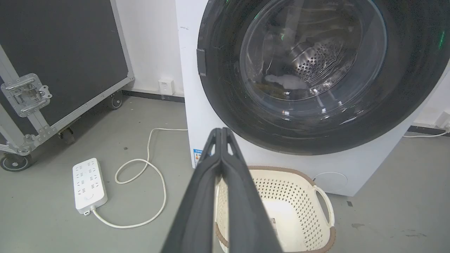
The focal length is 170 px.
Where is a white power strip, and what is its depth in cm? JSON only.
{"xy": [91, 197], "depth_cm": 59.2}
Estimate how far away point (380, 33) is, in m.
0.325
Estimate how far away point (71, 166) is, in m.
0.741
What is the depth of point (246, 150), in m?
0.573
